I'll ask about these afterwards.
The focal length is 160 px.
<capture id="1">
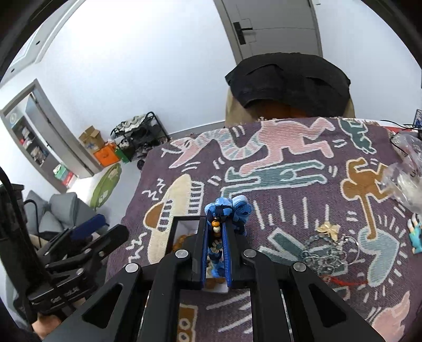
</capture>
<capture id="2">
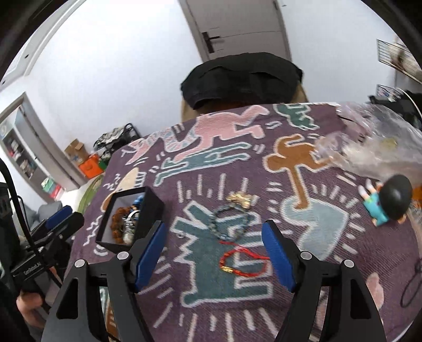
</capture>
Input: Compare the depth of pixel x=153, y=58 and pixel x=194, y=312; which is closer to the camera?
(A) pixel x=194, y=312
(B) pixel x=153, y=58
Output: (A)
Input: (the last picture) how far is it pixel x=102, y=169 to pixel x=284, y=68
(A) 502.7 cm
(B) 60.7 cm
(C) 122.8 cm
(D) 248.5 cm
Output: (D)
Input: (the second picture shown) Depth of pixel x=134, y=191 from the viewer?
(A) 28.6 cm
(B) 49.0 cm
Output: (A)
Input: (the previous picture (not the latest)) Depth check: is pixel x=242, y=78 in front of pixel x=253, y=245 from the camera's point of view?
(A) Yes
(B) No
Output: (B)
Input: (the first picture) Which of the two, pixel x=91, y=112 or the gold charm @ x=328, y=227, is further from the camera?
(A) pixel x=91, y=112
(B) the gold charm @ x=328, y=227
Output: (A)
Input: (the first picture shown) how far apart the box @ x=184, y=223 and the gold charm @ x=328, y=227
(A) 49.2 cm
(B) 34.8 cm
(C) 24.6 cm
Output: (C)
